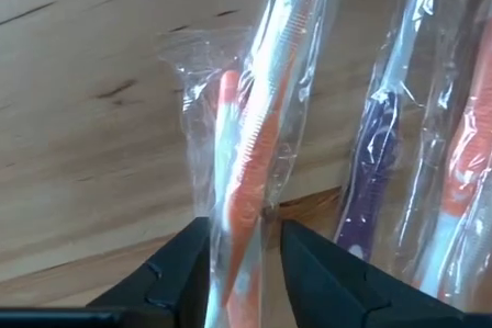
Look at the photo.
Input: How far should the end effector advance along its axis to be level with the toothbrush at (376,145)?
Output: 1.0 cm
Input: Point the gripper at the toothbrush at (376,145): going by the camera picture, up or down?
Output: up
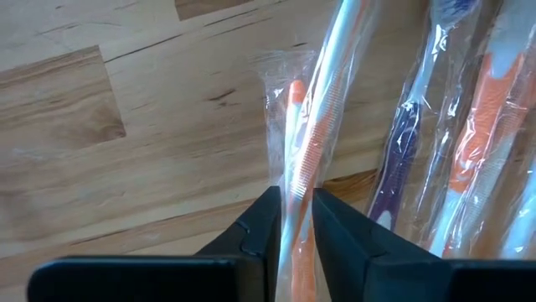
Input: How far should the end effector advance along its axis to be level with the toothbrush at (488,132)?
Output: 1.3 cm
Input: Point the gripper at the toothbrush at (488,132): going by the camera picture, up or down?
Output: up
